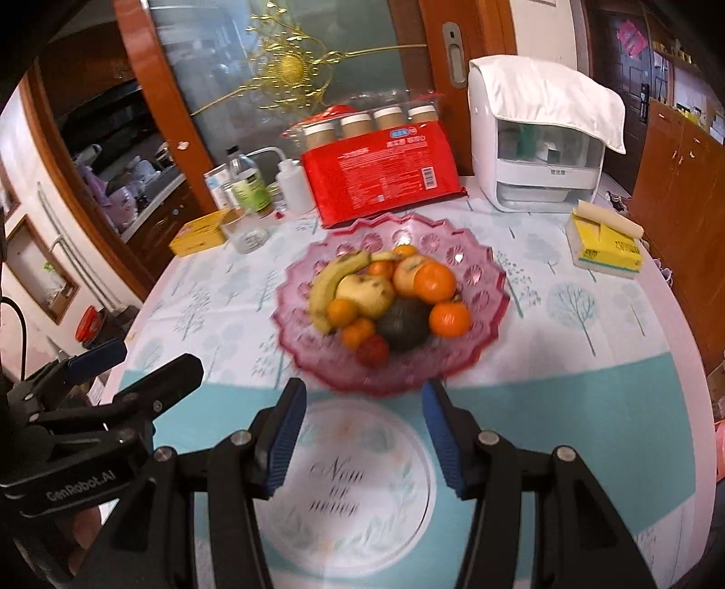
Query: Compute the depth of the spot at pixel 392,138 in camera coordinates. Report lengths in centimetres.
Result: 42.2 centimetres
Query: Tell me the distance between the camera and the spot at pixel 168,276. Report lengths in centimetres.
Result: 58.5 centimetres
Query: Find the distance between the spot at pixel 348,290 and the camera. Report lengths in centimetres.
Result: 33.1 centimetres
Query: How far is the spot at pixel 231,236 from where the picture was taken (centimetres)?
Result: 51.1 centimetres
Query: distance from camera to the spot at pixel 159,347 (centimetres)?
Result: 43.1 centimetres
